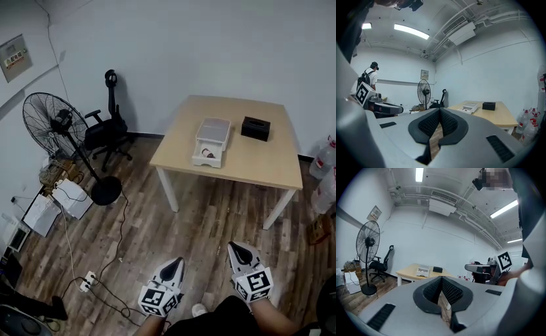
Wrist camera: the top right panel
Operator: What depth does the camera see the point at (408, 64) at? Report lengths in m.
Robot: approximately 2.108 meters
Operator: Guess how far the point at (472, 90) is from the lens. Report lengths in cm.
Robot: approximately 132.7 centimeters
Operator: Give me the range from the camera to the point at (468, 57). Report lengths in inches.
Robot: approximately 58.3 inches
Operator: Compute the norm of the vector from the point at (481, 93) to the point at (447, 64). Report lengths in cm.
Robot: approximately 186.9 centimeters
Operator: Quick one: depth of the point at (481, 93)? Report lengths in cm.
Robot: approximately 111.8 centimeters
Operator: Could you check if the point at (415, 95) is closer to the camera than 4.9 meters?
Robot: yes
